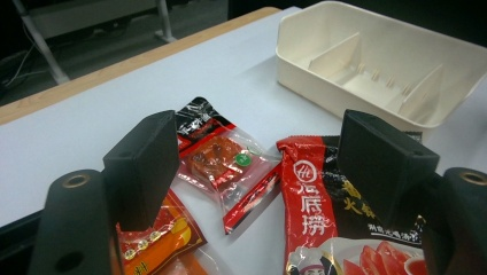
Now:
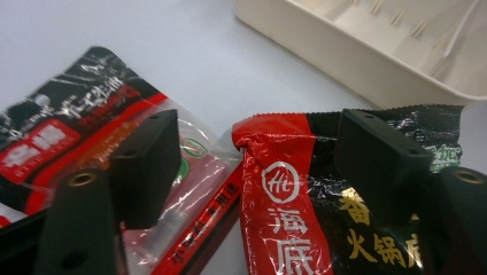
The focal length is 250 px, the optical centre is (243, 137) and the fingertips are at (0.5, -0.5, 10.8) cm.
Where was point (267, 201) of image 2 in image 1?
[297, 180]
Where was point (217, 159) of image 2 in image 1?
[266, 160]
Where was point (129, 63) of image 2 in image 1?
[214, 107]
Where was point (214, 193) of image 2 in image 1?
[263, 177]
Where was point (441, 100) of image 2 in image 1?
[407, 128]
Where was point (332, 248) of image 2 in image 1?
[334, 203]
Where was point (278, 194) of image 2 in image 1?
[303, 178]
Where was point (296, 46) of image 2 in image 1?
[317, 99]
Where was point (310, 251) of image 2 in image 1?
[320, 202]
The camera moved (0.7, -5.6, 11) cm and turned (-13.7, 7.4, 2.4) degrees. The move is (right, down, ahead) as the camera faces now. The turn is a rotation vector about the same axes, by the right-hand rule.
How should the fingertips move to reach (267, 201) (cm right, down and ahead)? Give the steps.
Match in image 1: (297, 180)
Lens distortion: small
Corrected for the turn = (297, 180) rotated by (13.7, -7.4, -2.4) degrees = (264, 118)
Shift in y = 118 - 201 = -83 px
Pixels from centre = 118 - 137 = -19 px
Depth = (focal length * move down - pixels from centre * move ahead) / shift = (250 * (-5.6) - (-19) * 11) / (-83) = (-1400 - (-209)) / (-83) = -1191 / (-83) = 14.3 cm
Right of the camera = (x - centre x) * depth / focal length = (267 - 243) * 14.3 / 250 = 1.4 cm
Down from the camera = (y - centre y) * depth / focal length = (201 - 137) * 14.3 / 250 = 3.7 cm
From the fingertips = (right, down, depth) - fingertips = (1.4, 3.7, 14.3) - (0.5, -0.5, 10.8) = (0.9, 4.2, 3.5) cm
Is that point where the fingertips would close? no
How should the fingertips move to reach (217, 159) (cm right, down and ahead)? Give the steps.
Match in image 1: (266, 160)
Lens distortion: small
Corrected for the turn = (266, 160) rotated by (13.7, -7.4, -2.4) degrees = (233, 100)
Shift in y = 100 - 159 = -59 px
Pixels from centre = 100 - 137 = -37 px
Depth = (focal length * move down - pixels from centre * move ahead) / shift = (250 * (-5.6) - (-37) * 11) / (-59) = (-1400 - (-407)) / (-59) = -993 / (-59) = 16.8 cm
Right of the camera = (x - centre x) * depth / focal length = (217 - 243) * 16.8 / 250 = -1.7 cm
Down from the camera = (y - centre y) * depth / focal length = (159 - 137) * 16.8 / 250 = 1.5 cm
From the fingertips = (right, down, depth) - fingertips = (-1.7, 1.5, 16.8) - (0.5, -0.5, 10.8) = (-2.2, 2.0, 6.0) cm
Is that point where the fingertips would close? no
